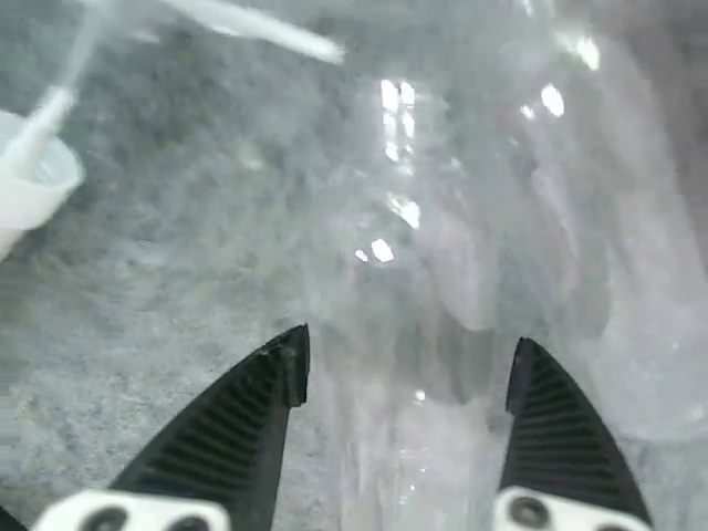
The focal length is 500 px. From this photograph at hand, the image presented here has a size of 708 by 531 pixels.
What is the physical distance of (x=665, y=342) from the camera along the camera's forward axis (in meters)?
0.156

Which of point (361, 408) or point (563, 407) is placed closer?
point (563, 407)

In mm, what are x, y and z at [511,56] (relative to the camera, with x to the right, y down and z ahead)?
(37, -52, 125)

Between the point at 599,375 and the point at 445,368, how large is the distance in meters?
0.050

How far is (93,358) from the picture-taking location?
149 millimetres

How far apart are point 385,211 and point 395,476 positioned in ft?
0.307

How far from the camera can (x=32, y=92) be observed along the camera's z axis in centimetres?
11.9

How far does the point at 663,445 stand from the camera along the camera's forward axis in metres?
0.172

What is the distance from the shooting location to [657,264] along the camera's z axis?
5.75 inches

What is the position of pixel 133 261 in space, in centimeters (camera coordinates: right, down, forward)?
(-6.3, -0.1, 13.6)

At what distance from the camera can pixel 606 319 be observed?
0.503 ft

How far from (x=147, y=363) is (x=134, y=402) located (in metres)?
0.016

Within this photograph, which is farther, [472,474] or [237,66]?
[472,474]

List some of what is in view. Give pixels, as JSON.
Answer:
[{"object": "clear bottle", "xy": [443, 221]}]

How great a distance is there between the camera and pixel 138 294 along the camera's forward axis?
0.460 feet

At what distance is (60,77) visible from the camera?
0.118m

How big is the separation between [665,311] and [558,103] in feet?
0.240
